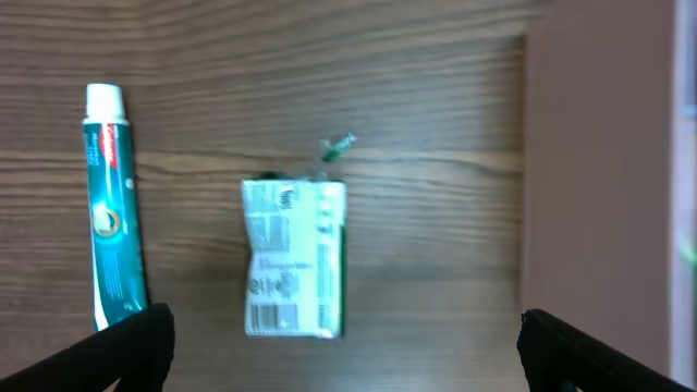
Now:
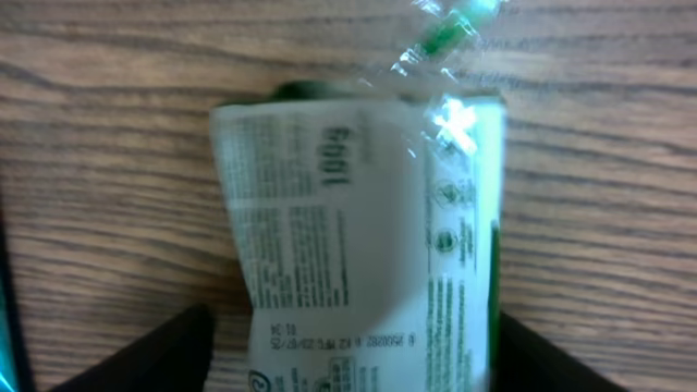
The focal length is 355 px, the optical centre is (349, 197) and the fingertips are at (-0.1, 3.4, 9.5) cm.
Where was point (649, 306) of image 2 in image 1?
[431, 249]
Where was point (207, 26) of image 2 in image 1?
[238, 145]
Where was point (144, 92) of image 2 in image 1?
[209, 173]
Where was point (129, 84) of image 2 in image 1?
[203, 170]
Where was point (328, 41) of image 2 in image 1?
[290, 149]
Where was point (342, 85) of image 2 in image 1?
[290, 173]
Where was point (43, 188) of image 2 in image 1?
[162, 218]
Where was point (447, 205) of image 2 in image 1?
[324, 217]
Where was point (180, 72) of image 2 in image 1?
[225, 164]
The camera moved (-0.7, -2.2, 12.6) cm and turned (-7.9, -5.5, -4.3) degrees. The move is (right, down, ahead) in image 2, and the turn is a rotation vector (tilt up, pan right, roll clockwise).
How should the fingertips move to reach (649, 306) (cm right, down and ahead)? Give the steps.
Match in image 1: (431, 249)
Lens distortion: small
Without the rotation = (431, 249) rotated by (7.9, 5.5, 4.3) degrees = (464, 208)
Disparity in x = 464 - 649 = -185 px
Pixels from centre = 464 - 349 = 115 px
Depth = (focal length * move right - pixels from centre * move ahead) / disparity = (355 * (-0.7) - 115 * 12.6) / (-185) = (-248.5 - 1449) / (-185) = -1697.5 / (-185) = 9.2 cm
Right of the camera ≈ 7.9 cm
Down from the camera ≈ 2.9 cm
Offset = (right, down, depth) - fingertips = (7.9, 2.9, 9.2) - (-0.1, 3.4, 9.5) = (8.0, -0.5, -0.3) cm
Between the fingers? no
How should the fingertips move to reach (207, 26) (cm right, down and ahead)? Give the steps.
Match in image 1: (238, 145)
Lens distortion: small
Without the rotation = (238, 145) rotated by (7.9, 5.5, 4.3) degrees = (278, 89)
Disparity in x = 278 - 207 = 71 px
Pixels from centre = 278 - 349 = -71 px
Depth = (focal length * move right - pixels from centre * move ahead) / disparity = (355 * (-0.7) - (-71) * 12.6) / 71 = (-248.5 - (-894.6)) / 71 = 646.1 / 71 = 9.1 cm
Right of the camera = (x - centre x) * depth / focal length = (207 - 349) * 9.1 / 355 = -3.6 cm
Down from the camera = (y - centre y) * depth / focal length = (26 - 197) * 9.1 / 355 = -4.4 cm
Offset = (right, down, depth) - fingertips = (-3.6, -4.4, 9.1) - (-0.1, 3.4, 9.5) = (-3.5, -7.8, -0.4) cm
Between the fingers? no
